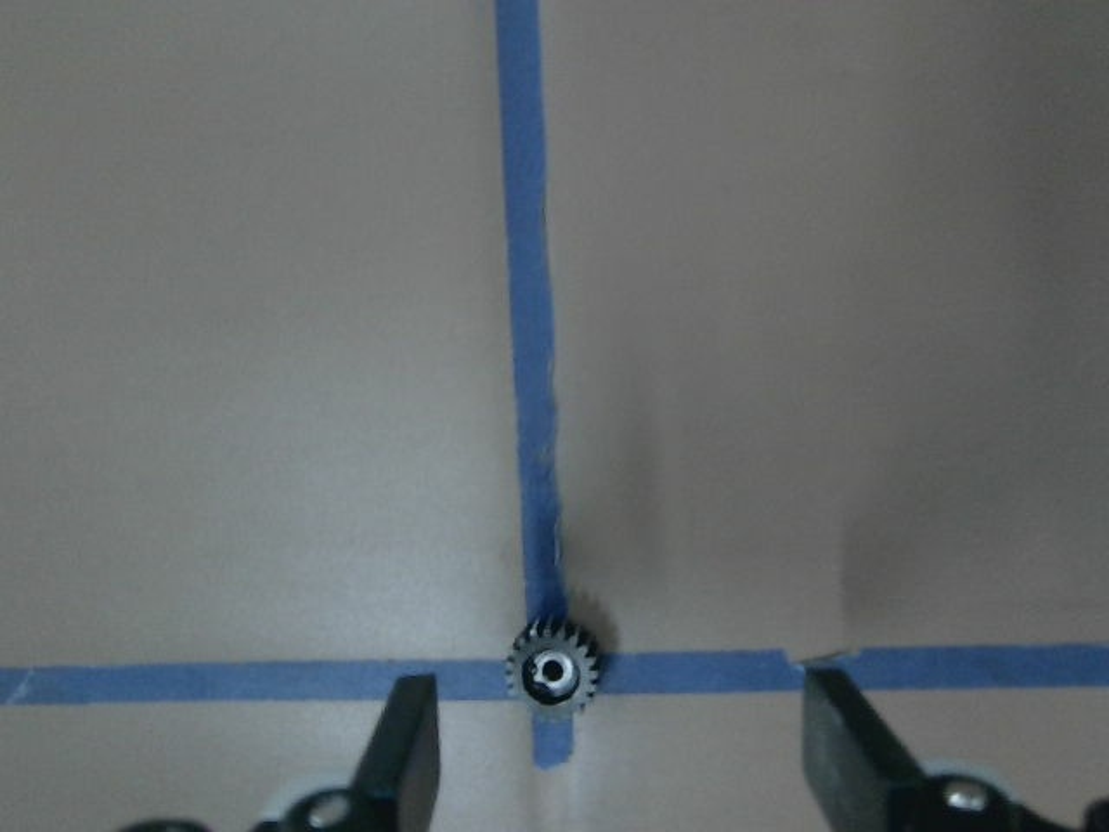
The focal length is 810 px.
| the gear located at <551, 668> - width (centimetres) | 2.1 |
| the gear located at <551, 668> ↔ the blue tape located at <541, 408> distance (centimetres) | 6.0 |
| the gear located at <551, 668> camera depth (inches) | 7.3 |
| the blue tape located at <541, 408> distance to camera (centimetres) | 18.8 |
